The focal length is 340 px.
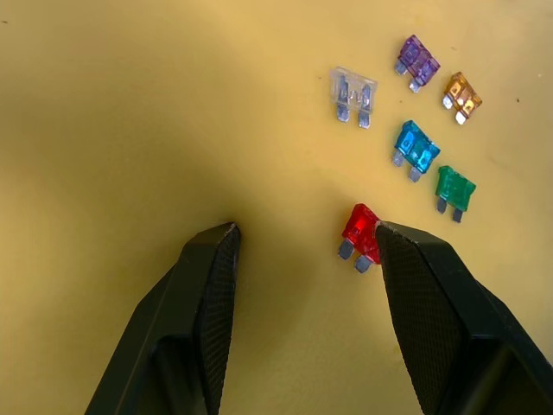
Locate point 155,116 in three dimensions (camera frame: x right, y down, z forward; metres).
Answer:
(-0.033, -0.024, 0.091)

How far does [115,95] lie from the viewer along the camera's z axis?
87 millimetres

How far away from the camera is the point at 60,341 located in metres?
0.08

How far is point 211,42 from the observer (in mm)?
101

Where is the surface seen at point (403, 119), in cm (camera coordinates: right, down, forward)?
(5.1, -3.4, 13.5)

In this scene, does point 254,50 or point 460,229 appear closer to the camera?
point 254,50

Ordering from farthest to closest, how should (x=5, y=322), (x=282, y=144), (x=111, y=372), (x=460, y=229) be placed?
(x=460, y=229)
(x=282, y=144)
(x=5, y=322)
(x=111, y=372)

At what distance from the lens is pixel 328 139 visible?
11.6 centimetres

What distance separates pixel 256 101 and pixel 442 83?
9.7 centimetres

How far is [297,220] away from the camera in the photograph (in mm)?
106

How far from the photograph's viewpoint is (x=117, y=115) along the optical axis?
0.09 m

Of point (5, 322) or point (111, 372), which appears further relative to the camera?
point (5, 322)

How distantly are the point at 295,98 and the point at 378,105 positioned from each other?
0.04 metres

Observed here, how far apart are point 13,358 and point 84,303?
0.02 metres

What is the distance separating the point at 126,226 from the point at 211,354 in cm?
3.9

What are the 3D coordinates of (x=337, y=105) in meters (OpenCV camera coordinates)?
(0.021, -0.035, 0.118)

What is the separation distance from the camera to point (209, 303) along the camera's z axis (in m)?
0.06

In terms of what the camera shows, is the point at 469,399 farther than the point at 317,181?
No

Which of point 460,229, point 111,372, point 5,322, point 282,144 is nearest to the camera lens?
point 111,372

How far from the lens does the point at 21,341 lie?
0.07 meters

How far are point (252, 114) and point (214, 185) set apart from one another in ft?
0.08

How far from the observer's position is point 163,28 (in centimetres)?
9.5

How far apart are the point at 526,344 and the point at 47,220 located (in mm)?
98
